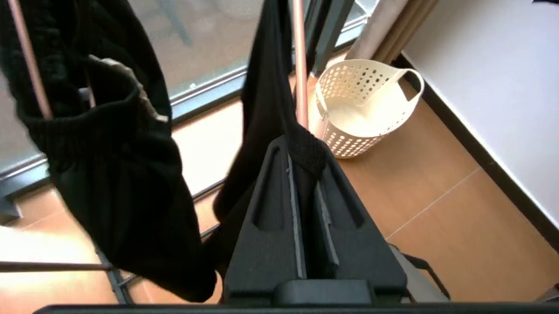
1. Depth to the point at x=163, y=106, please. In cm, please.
44.8 cm
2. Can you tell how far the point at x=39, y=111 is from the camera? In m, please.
0.193 m
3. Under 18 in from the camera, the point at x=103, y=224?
yes
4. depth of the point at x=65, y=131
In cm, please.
18.6 cm
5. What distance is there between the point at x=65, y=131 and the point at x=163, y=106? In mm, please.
273 mm
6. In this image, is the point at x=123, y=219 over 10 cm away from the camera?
yes
